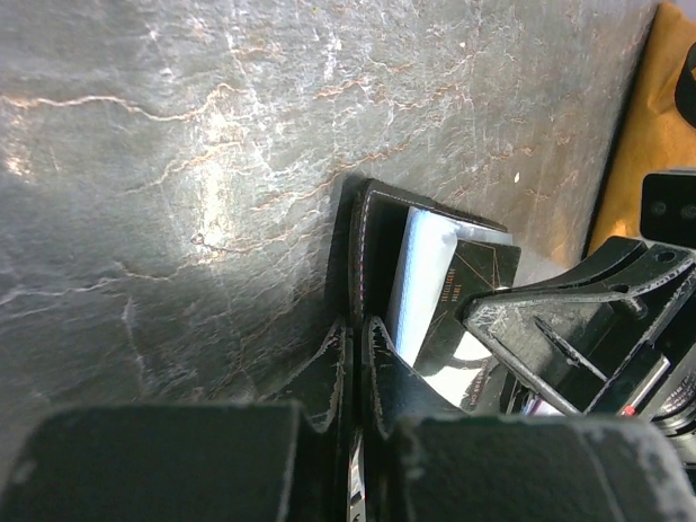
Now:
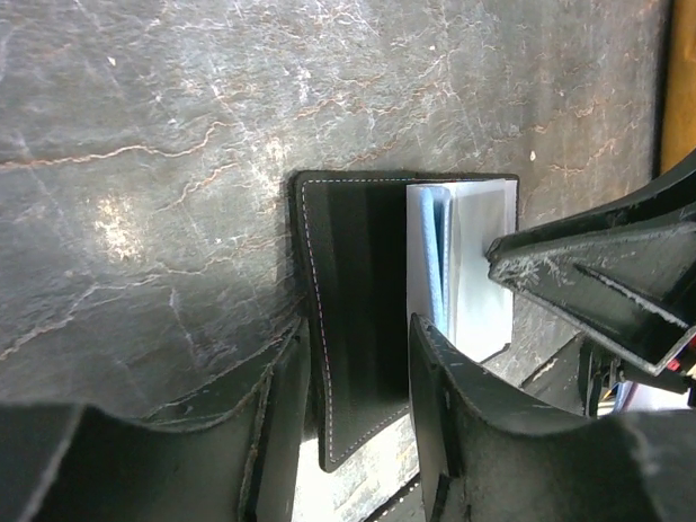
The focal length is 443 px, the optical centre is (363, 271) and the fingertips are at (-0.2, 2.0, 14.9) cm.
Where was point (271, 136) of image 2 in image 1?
[284, 115]
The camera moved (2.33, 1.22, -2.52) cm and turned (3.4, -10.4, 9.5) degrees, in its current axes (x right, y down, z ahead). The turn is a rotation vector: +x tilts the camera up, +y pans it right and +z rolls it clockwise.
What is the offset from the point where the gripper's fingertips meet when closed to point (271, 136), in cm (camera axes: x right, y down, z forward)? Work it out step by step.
In image 1: (284, 115)
Lens distortion: small
With the camera's turn undone = (284, 115) rotated by (-3.4, 10.4, -9.5) degrees = (344, 155)
Disparity in x = 344 - 271 = 73 px
Pixels from centre = 344 - 363 = -19 px
Depth = (focal length * move right - pixels from centre * move ahead) / disparity = (443 * 2.33 - (-19) * (-2.52)) / 73 = (1032.19 - 47.88) / 73 = 984.31 / 73 = 13.5 cm
Right of the camera = (x - centre x) * depth / focal length = (271 - 363) * 13.5 / 443 = -2.8 cm
Down from the camera = (y - centre y) * depth / focal length = (136 - 271) * 13.5 / 443 = -4.1 cm
From the fingertips = (right, down, depth) - fingertips = (-2.8, -4.1, 13.5) - (-0.2, 2.0, 14.9) = (-2.6, -6.1, -1.4) cm
If I closed now, would that point be between the fingertips? no
